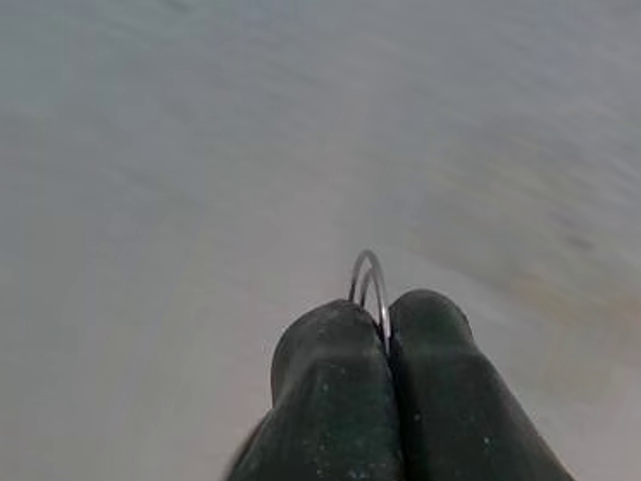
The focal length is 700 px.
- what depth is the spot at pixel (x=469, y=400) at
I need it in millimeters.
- about 68 mm
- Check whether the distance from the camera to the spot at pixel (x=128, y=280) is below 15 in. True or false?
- true
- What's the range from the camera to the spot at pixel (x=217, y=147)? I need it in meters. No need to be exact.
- about 0.25 m
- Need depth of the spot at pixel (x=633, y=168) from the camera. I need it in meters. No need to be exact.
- about 0.22 m
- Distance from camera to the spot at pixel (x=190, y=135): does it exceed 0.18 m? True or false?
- true
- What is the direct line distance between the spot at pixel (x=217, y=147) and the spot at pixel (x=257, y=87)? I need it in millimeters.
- about 26 mm
